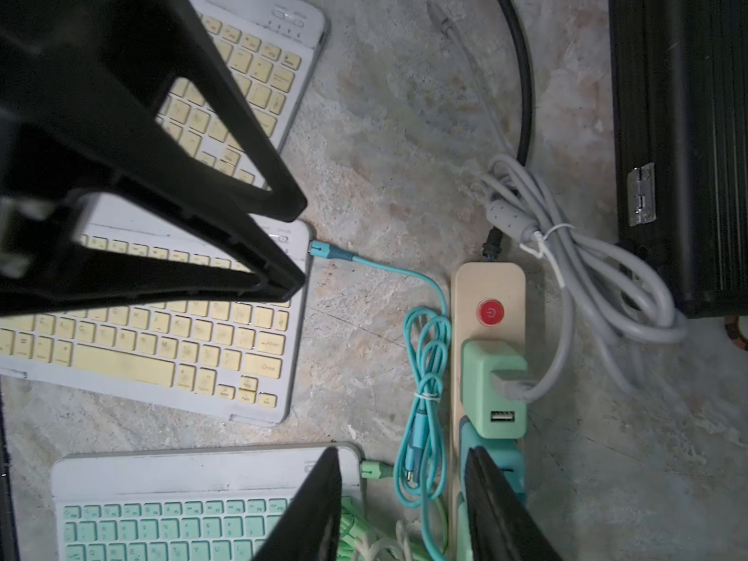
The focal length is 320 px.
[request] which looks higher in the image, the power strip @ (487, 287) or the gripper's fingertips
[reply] The power strip @ (487, 287) is higher in the image.
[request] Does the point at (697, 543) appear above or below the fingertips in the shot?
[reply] In the shot, the point at (697, 543) is below the fingertips.
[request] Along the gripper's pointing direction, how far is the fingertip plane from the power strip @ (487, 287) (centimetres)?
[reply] Close to 13 cm.
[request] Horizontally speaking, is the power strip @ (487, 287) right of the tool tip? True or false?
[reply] True
